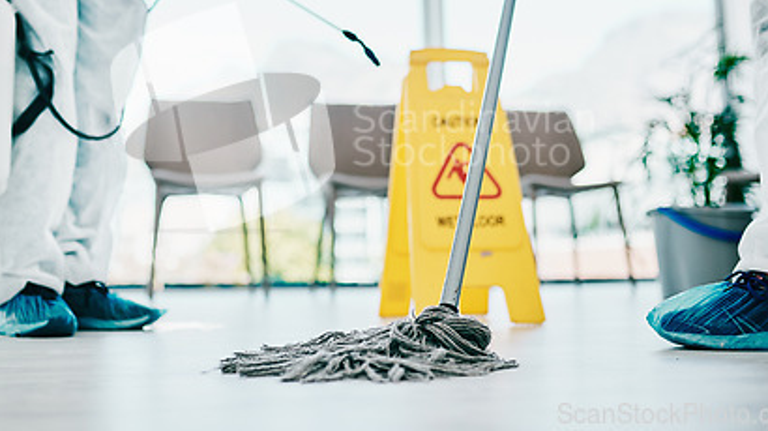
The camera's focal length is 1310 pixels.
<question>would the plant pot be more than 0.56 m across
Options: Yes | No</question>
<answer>No</answer>
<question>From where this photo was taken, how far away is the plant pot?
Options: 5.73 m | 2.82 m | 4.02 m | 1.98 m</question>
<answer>4.02 m</answer>
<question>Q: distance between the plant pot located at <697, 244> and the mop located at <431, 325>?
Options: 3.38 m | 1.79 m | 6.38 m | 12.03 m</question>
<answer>1.79 m</answer>
